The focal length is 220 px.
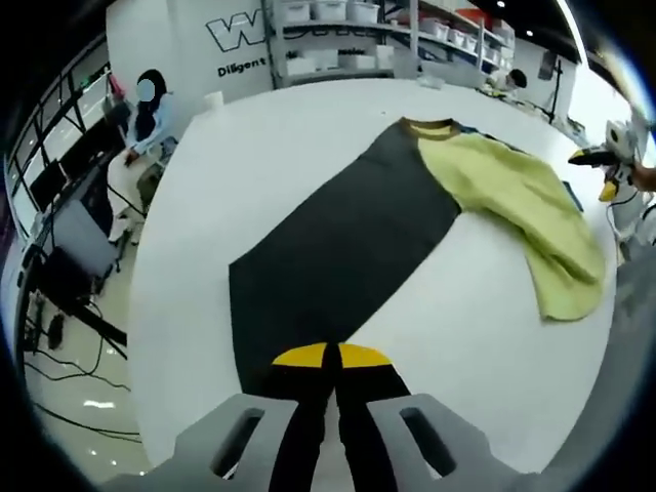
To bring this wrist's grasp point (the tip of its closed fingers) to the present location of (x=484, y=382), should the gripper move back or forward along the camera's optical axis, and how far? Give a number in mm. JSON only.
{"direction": "back", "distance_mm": 22}

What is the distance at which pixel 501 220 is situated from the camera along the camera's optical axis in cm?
19.7

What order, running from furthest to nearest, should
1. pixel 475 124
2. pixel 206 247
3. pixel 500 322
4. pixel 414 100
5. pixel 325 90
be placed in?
pixel 325 90 > pixel 414 100 > pixel 475 124 > pixel 206 247 > pixel 500 322

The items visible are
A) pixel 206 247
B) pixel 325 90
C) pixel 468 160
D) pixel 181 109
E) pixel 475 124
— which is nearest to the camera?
pixel 206 247

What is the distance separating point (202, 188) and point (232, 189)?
59mm

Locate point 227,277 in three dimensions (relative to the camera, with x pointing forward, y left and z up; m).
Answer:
(0.170, 0.090, -0.027)

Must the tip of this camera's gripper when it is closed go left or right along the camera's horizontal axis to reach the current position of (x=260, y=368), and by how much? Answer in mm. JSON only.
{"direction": "left", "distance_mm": 44}

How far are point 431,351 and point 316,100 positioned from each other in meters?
0.63

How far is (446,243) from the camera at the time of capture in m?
0.18

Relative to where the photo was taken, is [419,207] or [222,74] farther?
[222,74]

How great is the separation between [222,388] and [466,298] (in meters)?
0.19

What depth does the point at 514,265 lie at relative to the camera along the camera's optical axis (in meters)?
0.16

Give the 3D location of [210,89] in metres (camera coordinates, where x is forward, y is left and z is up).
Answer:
(1.615, 1.309, 1.674)

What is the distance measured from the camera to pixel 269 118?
0.44 meters

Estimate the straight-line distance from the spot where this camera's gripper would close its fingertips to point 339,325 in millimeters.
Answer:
17

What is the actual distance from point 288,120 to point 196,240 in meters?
0.34

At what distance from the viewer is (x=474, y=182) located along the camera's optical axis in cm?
19.8

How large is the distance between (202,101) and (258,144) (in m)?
2.29

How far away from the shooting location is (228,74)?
62.71 inches

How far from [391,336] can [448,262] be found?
8.3 centimetres

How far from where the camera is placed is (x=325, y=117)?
404 mm

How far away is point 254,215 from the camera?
216 mm

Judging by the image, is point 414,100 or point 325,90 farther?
point 325,90

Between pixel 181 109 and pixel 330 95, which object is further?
pixel 181 109

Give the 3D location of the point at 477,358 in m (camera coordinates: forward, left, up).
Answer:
(0.115, -0.104, -0.081)

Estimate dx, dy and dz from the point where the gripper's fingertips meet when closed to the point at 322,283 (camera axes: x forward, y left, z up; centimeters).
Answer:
(3.7, 0.5, 2.2)

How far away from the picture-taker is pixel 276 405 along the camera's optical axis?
0.05 m
